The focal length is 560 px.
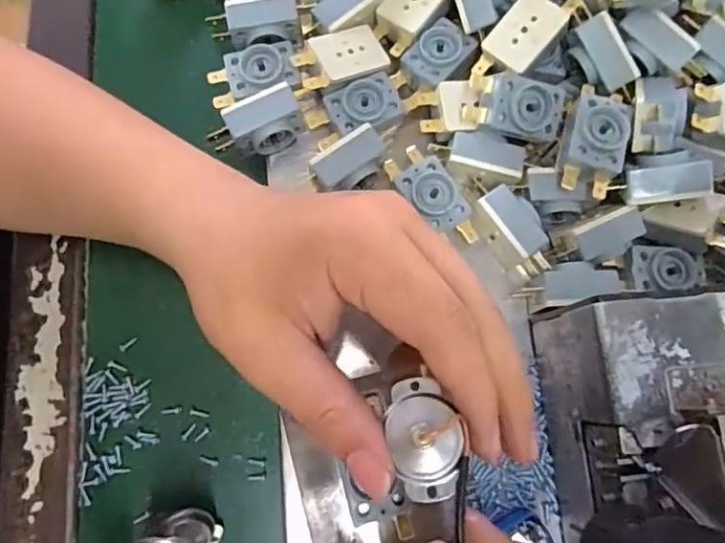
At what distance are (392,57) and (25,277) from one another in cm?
22.9

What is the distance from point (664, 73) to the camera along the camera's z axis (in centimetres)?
27.4

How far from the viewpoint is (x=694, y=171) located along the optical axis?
0.844ft

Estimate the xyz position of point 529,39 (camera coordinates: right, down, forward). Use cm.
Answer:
(8.3, -11.5, 27.4)

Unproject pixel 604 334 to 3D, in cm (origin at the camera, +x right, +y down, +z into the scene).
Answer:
(9.0, 2.3, 20.6)

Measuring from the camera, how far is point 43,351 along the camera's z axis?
0.293 meters

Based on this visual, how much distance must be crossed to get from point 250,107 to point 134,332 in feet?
0.437

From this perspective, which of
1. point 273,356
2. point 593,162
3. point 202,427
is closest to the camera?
point 273,356

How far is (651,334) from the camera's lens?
206 mm

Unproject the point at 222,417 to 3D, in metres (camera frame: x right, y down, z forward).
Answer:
(-0.072, 0.075, 0.291)

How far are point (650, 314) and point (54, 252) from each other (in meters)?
0.291

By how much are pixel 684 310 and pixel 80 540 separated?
11.41 inches

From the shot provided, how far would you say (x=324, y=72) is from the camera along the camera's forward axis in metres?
0.281

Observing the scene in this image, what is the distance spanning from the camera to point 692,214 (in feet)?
0.882

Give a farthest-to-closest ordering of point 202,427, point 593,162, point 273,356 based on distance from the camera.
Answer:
point 202,427
point 593,162
point 273,356

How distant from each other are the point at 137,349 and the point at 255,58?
16.4 cm

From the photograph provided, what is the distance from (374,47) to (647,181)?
0.498 ft

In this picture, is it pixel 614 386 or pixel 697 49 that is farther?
pixel 697 49

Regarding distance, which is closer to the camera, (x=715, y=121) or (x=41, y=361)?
(x=715, y=121)

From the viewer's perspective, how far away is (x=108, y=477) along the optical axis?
28.4 cm

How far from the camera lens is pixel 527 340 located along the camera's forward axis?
0.287 metres

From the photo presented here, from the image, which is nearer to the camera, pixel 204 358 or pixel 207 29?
pixel 204 358

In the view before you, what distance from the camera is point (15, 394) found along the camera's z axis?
0.288 m
